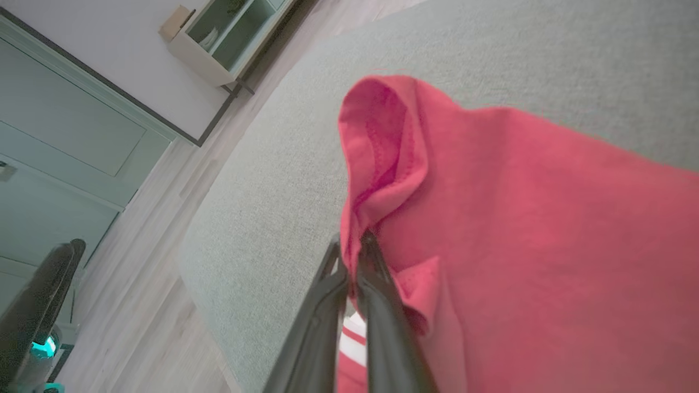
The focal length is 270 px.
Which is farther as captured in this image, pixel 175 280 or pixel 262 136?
pixel 175 280

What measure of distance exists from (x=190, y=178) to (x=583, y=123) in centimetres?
206.0

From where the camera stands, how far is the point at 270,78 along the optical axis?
1.742 meters

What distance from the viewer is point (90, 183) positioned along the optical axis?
2267 millimetres

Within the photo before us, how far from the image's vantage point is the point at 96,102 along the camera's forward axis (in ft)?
6.829

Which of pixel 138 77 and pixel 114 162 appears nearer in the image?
pixel 138 77

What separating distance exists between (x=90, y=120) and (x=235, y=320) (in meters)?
2.866

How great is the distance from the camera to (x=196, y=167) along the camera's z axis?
1.833 metres

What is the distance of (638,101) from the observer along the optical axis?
120 millimetres

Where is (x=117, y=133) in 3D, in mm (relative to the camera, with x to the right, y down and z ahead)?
(-2007, -728, 2245)

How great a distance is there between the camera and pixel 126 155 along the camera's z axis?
7.713 feet

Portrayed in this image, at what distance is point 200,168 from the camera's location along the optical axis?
1765 mm

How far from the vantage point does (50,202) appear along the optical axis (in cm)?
217.2

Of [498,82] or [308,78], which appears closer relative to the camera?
[498,82]

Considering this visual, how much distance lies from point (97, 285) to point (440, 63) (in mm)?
2882

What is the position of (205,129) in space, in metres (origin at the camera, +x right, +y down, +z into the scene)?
(-1.084, -0.667, 1.998)

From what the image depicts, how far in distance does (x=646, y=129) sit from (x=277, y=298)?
0.251 metres
